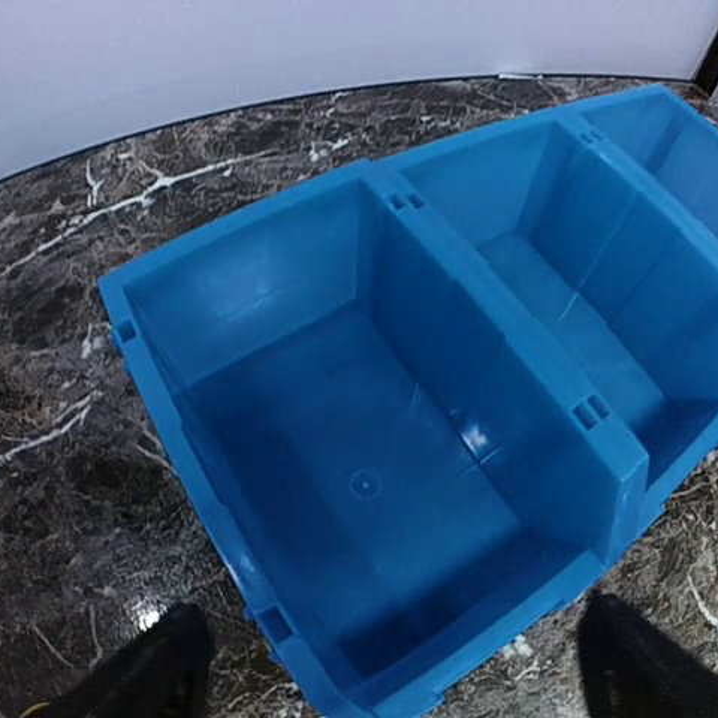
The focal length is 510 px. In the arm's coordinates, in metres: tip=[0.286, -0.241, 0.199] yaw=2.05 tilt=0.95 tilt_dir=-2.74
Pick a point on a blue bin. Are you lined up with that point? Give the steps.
Blue bin: at (434, 374)
Where the gripper would land if it went straight down: (359, 633)
Offset right in the picture ≈ 0.040 m
Offset up in the picture ≈ 0.142 m
Picture right, in the arm's axes = (cos(yaw), sin(yaw)) = (cos(2.05), sin(2.05)) = (-0.461, 0.887)
Picture up, in the arm's axes = (-sin(yaw), cos(yaw)) = (-0.887, -0.461)
Move = offset right · picture right + offset up · picture up = 0.040 · (-0.461, 0.887) + 0.142 · (-0.887, -0.461) = (-0.144, -0.030) m
Goal = tip + move = (0.286, -0.241) + (-0.144, -0.030) = (0.142, -0.271) m
Length of the move = √((-0.144)² + (-0.030)²) = 0.147 m
Lined up (within 0.02 m)? 0.147 ≥ 0.02, so no
